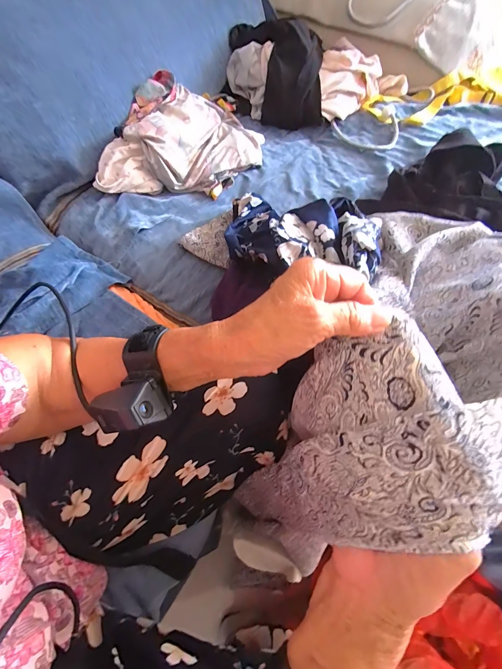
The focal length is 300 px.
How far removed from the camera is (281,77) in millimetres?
637

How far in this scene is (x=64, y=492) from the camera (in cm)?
30.8

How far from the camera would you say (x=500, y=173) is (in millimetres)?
486

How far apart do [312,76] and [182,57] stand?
0.268 m

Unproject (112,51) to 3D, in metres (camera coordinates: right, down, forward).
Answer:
(-0.242, -0.496, 0.529)

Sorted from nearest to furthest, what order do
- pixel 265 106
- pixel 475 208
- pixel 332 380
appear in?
pixel 332 380, pixel 475 208, pixel 265 106

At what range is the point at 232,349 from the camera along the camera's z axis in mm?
206

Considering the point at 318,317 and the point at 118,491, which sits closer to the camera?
the point at 318,317

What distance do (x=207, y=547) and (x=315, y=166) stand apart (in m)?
0.819

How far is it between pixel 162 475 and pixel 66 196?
504mm

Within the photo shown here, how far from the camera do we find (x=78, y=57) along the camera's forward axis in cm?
49.8

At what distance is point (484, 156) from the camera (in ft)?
1.436

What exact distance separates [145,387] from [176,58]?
711 mm

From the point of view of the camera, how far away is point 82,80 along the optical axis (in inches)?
19.51

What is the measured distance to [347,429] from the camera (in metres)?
0.211

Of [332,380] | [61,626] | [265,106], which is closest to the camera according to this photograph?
[332,380]

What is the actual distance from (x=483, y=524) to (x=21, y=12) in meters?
0.810

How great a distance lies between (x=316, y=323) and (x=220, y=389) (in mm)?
161

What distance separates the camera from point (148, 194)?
53.5 centimetres

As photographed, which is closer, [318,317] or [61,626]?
[318,317]

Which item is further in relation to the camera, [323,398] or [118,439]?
[118,439]

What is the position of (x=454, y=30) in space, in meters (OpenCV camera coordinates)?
(0.450, -0.673, 0.667)

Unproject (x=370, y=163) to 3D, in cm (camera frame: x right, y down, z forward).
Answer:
(24.2, -34.7, 61.1)
